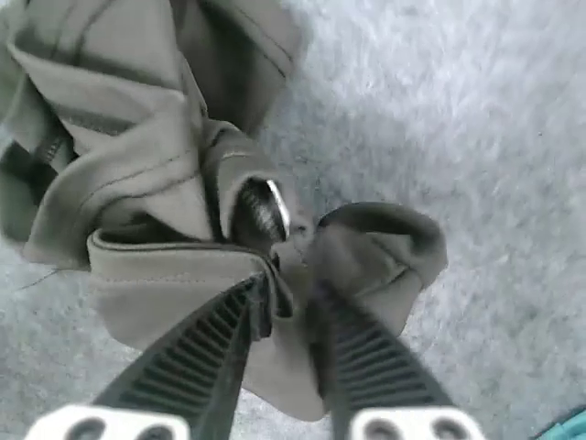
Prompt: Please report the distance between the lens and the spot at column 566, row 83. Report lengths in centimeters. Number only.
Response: 20.4

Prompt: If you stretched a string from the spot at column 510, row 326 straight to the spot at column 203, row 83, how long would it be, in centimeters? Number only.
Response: 21.1

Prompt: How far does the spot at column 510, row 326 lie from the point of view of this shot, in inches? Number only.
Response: 9.3

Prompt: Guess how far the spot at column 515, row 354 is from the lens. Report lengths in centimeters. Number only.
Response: 24.2

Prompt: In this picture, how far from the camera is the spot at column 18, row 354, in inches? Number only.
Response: 9.4

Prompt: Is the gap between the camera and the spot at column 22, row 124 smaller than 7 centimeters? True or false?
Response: False

